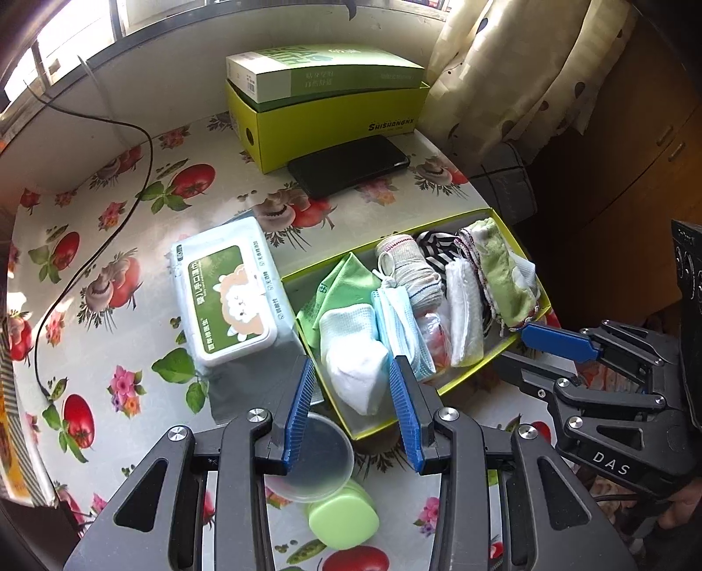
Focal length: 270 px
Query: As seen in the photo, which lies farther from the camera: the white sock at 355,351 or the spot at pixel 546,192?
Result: The spot at pixel 546,192
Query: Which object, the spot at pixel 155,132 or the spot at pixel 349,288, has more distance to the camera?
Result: The spot at pixel 155,132
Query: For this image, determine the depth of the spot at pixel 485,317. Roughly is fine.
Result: 26 centimetres
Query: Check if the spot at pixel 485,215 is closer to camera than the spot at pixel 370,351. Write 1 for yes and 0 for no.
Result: 0
